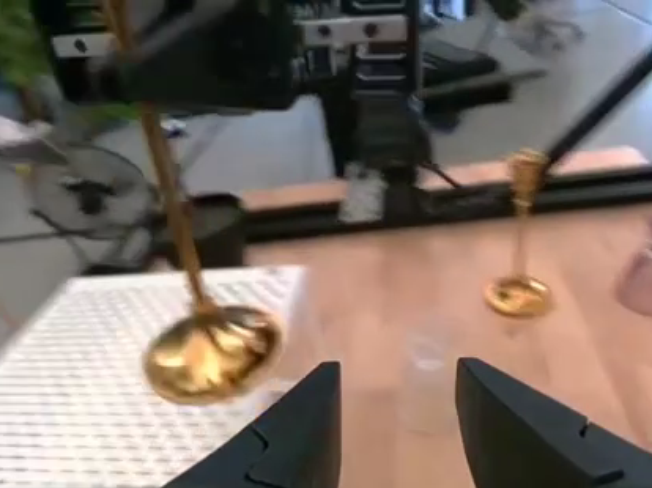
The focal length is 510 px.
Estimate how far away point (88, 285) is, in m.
0.437
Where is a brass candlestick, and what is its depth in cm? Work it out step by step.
Position in the image: (517, 293)
Opposite edges: (518, 153), (518, 317)
Apparent span = 317 - 153 = 164 px
True span: about 16.6 cm
Distance from the camera = focal length * true span / apparent span = 510 * 16.6 / 164 = 51.6 cm
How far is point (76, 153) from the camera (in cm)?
240.9
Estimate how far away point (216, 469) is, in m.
0.062
